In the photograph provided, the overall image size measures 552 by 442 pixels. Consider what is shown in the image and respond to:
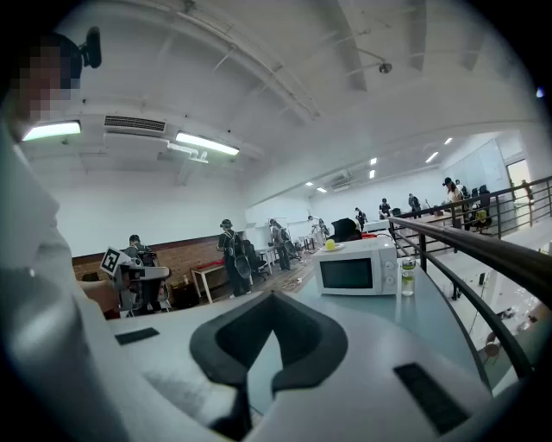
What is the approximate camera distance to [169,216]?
2.405 meters

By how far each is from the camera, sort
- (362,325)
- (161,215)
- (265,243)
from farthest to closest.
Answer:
(265,243) > (161,215) > (362,325)

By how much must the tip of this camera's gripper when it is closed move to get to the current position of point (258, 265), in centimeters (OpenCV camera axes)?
(-49.0, 107.3, 339.9)

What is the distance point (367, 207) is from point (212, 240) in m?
6.636

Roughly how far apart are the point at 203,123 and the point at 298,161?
2100mm

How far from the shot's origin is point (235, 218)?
3754 mm

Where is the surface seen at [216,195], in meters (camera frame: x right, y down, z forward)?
(-1.639, -0.810, 3.375)

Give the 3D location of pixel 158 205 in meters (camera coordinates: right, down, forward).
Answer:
(-2.546, -0.429, 2.234)

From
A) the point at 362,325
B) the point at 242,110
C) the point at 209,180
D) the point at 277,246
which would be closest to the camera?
the point at 362,325

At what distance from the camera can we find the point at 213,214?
3235 millimetres

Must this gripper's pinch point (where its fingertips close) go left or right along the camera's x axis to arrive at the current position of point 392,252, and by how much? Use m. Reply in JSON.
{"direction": "right", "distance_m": 0.512}

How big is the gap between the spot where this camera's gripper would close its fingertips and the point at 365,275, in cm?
63.9

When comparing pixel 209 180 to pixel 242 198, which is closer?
pixel 209 180

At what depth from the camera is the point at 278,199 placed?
17.789 ft

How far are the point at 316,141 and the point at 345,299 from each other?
2928 mm

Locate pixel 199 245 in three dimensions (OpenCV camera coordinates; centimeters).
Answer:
(-189.4, 51.3, 293.8)

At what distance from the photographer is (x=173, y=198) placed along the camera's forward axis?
2.511m

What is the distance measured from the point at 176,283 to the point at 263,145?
3.790 metres

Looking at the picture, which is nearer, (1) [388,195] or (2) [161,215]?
(2) [161,215]

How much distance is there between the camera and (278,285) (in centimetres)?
274.5

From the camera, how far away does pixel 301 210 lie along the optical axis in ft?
21.754

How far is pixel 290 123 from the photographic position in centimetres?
245.6

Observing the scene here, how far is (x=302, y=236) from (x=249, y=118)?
5350 mm

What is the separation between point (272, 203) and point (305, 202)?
2.647m

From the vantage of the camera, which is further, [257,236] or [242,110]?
[257,236]

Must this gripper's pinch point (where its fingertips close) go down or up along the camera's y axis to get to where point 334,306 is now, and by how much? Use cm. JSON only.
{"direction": "down", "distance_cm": 35.1}

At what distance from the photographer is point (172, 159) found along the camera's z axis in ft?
7.646
